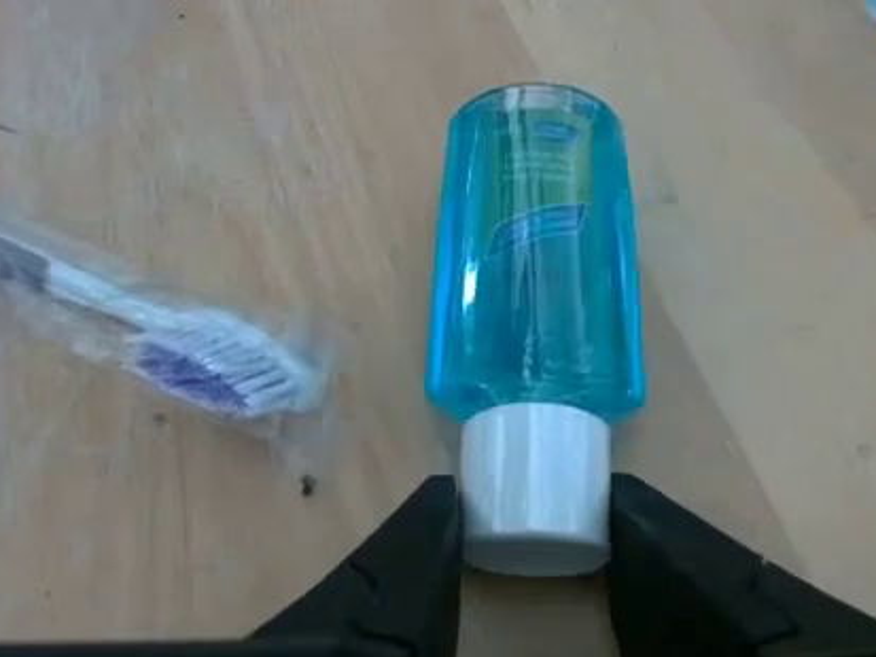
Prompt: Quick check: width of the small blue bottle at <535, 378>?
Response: Around 0.033 metres across.

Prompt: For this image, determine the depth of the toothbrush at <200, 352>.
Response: 0.113 metres.

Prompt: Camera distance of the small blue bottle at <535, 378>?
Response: Close to 0.100 metres.

